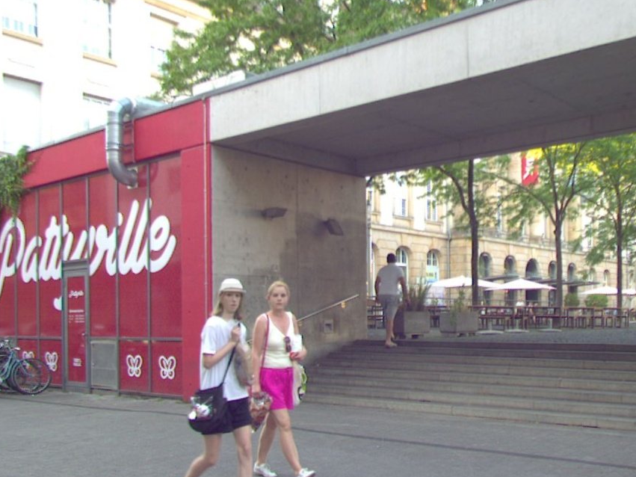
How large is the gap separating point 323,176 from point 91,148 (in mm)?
4553

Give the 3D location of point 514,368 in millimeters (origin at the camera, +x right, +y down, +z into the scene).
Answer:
(2998, 1919, 11037)

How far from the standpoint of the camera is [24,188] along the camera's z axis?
670 inches

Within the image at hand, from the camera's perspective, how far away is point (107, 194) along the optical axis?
14845 mm

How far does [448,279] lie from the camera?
5319 cm

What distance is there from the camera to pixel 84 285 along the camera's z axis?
1532 centimetres

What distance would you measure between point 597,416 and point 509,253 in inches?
1955

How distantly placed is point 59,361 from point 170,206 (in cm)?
472

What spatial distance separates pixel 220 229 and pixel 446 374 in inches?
173

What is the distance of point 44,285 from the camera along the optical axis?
1636 centimetres

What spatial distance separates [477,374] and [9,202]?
11.4m

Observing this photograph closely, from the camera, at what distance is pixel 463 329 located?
17.8 meters

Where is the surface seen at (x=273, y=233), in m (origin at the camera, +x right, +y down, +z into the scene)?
(-0.78, -0.07, 13.44)

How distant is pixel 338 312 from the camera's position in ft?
47.7

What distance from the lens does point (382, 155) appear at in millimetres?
14753

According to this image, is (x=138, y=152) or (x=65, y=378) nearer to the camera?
(x=138, y=152)

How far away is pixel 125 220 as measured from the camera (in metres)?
14.4

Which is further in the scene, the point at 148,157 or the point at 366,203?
the point at 366,203

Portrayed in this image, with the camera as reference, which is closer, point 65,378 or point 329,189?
point 329,189

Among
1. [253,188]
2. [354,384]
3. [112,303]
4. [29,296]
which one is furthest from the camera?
[29,296]

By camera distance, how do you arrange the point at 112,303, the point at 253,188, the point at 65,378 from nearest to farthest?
the point at 253,188 < the point at 112,303 < the point at 65,378

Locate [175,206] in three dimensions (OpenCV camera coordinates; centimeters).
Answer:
(-245, -51, 1330)

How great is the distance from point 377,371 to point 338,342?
7.18ft
